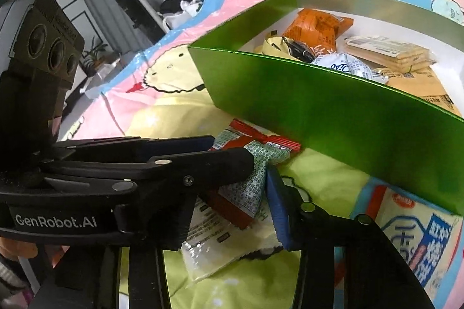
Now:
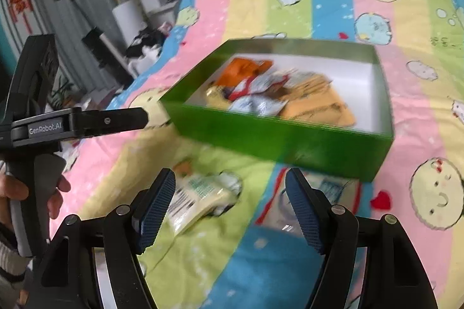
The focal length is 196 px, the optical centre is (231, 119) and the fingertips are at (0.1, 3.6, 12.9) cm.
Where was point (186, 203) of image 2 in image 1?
[215, 234]
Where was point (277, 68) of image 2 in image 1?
[359, 32]
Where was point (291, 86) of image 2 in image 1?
[393, 55]
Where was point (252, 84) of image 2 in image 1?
[337, 44]
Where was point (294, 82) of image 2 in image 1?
[397, 51]
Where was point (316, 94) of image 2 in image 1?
[420, 75]
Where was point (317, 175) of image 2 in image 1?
[424, 206]
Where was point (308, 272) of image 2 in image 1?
out of view
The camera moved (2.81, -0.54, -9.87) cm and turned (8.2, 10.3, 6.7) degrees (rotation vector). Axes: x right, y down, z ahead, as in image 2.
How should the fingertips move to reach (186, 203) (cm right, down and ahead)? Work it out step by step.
Match in image 1: (215, 234)
Lens distortion: noticeable, but triangulation still works here
With the camera's turn undone = (215, 234) rotated by (-8.2, -10.3, -6.7) degrees = (192, 283)
Shift in y = 283 - 203 = 80 px
Pixels from centre = 283 - 119 = 164 px
Depth = (focal length * move down - pixels from centre * move ahead) / shift = (196 * (-0.54) - 164 * (-9.87)) / 80 = (-105.84 - (-1618.68)) / 80 = 1512.84 / 80 = 18.9 cm
Right of the camera: about -4.6 cm
Down from the camera: about 8.8 cm
From the fingertips = (right, down, depth) - fingertips = (-4.6, 8.8, 18.9) - (0.1, 3.6, 12.9) = (-4.7, 5.2, 6.0) cm
Between the fingers? no
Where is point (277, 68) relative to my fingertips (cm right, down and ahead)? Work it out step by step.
Match in image 1: (359, 32)
Lens distortion: too large to triangulate
Depth: about 34.6 cm
Right of the camera: about 8.5 cm
Down from the camera: about -9.5 cm
From the fingertips = (right, down, depth) - fingertips = (8.5, -9.5, 34.6) - (0.1, 3.6, 12.9) = (8.4, -13.1, 21.7) cm
Between the fingers? no
